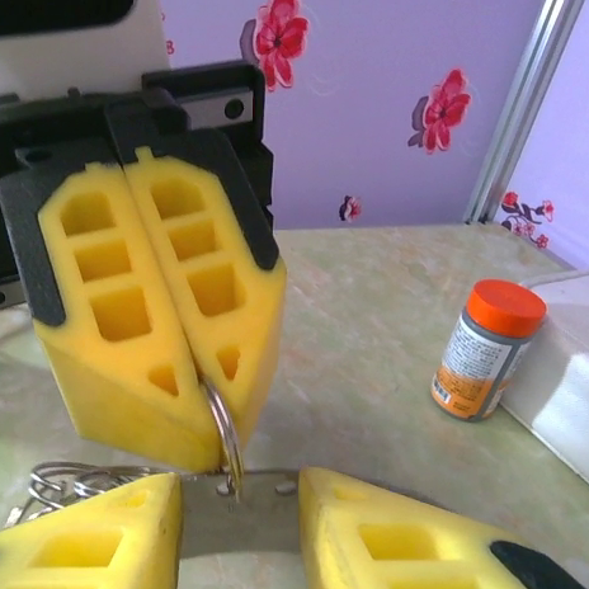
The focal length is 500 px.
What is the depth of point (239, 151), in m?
0.15
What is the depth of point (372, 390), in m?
0.43
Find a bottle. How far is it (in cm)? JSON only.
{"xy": [502, 317], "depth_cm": 35.0}
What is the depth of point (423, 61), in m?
0.68
